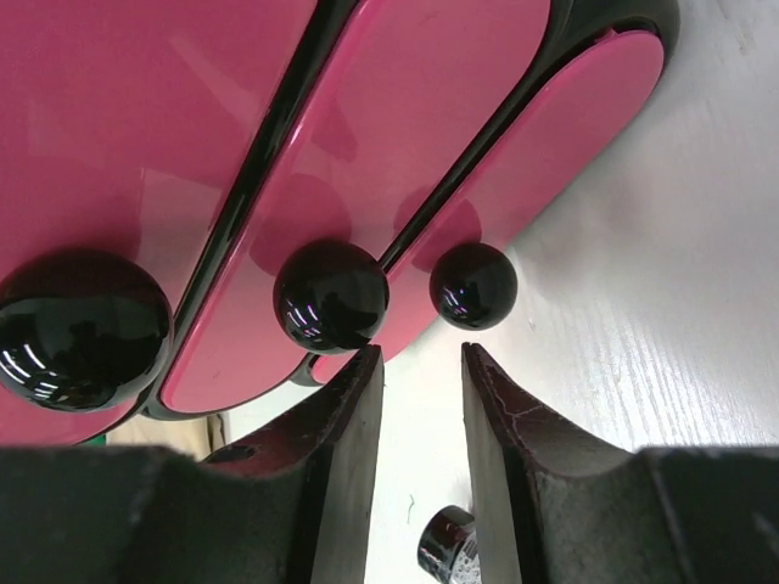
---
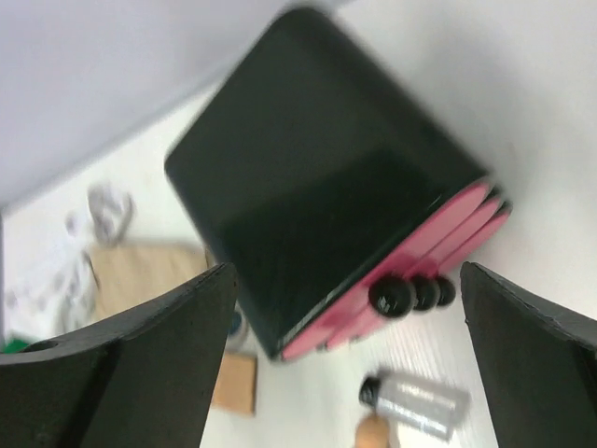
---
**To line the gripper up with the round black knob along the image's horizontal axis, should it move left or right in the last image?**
right

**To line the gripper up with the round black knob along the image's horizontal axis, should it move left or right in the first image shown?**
left

